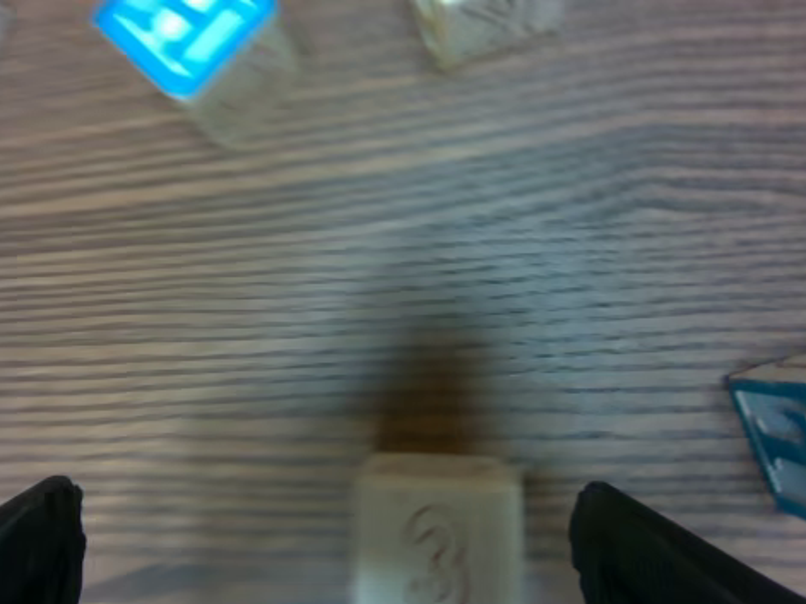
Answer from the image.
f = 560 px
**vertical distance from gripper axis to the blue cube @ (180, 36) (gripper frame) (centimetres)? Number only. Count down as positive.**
-7.4

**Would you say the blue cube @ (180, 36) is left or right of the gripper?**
left

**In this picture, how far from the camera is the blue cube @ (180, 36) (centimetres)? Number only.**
11.7

